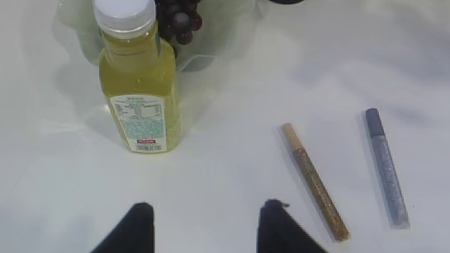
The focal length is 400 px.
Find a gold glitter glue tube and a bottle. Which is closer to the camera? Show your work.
Gold glitter glue tube: pixel (315, 182), depth ≈ 40.9 cm
Bottle: pixel (136, 63), depth ≈ 30.1 cm
Depths: 30.1 < 40.9
Closer to the camera: bottle
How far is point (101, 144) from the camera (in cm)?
43.7
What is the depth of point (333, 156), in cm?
43.3
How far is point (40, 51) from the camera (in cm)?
49.0
